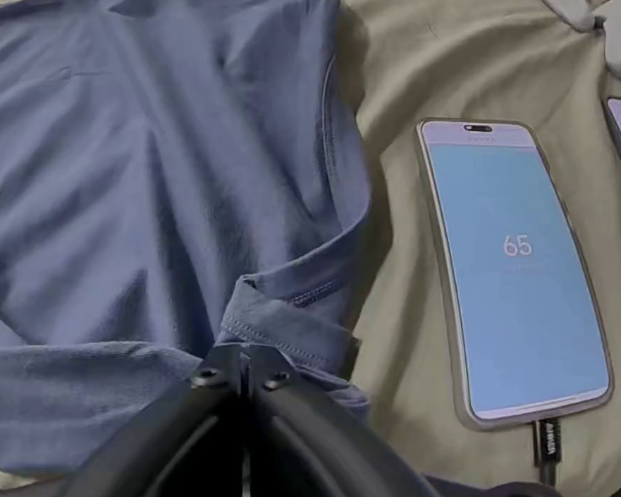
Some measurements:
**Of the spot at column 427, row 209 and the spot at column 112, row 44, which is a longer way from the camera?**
spot at column 112, row 44

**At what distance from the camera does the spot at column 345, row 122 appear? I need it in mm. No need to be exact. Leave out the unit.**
193

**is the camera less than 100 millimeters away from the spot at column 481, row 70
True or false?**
False

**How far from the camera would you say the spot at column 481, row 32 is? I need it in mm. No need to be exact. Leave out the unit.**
252

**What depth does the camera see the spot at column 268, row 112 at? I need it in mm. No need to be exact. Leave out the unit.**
200

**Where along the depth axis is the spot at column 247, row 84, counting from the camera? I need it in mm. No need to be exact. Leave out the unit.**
209

